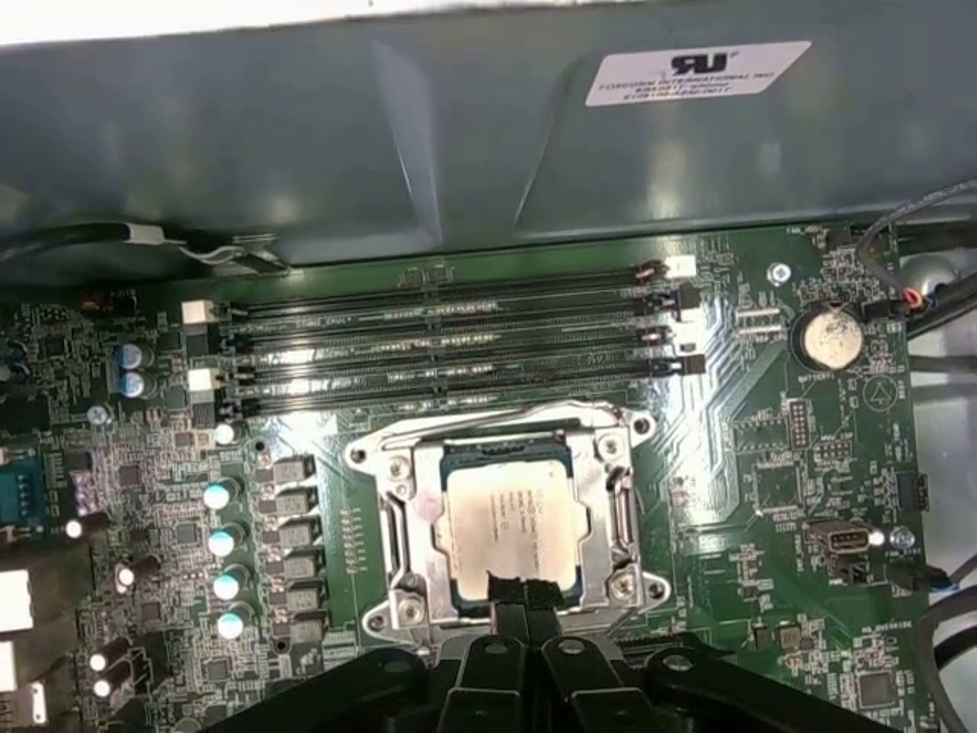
To push the coin battery seen at (829,336) toward the cpu, should I put my hand on the right or left side of the coin battery seen at (829,336), as seen from the camera?
Answer: right
If a robot asked for the item further left, in the camera's view, chose wrongly, which did it take, the cpu or the coin battery seen at (829,336)?
Answer: the coin battery
For a narrow frame that holds only half the photo, right or left, which half should go in so the part of the green motherboard seen at (762,504) is excluded?
Answer: left
